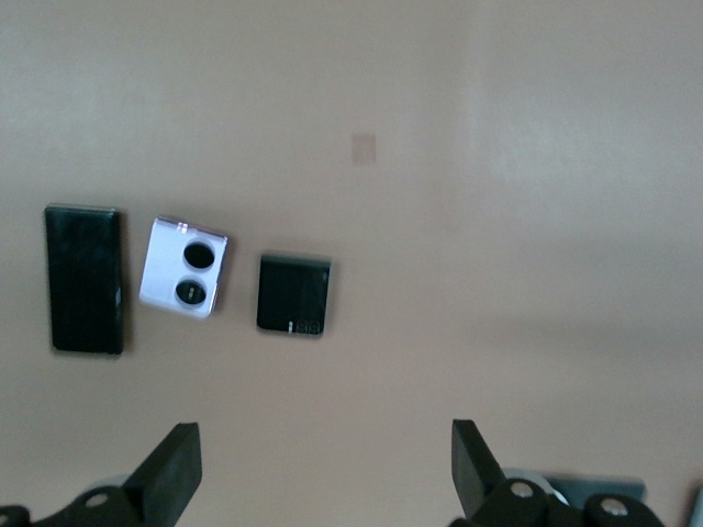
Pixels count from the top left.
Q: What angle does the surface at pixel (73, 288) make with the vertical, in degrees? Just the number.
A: 89
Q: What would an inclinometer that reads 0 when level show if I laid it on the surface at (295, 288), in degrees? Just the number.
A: 1
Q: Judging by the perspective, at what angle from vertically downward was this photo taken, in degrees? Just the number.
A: 12
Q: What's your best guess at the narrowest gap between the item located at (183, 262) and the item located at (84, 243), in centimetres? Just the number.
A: 2.2
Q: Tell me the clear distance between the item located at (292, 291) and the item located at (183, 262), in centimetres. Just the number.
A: 3.5
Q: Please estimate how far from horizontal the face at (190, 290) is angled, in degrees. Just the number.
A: 2
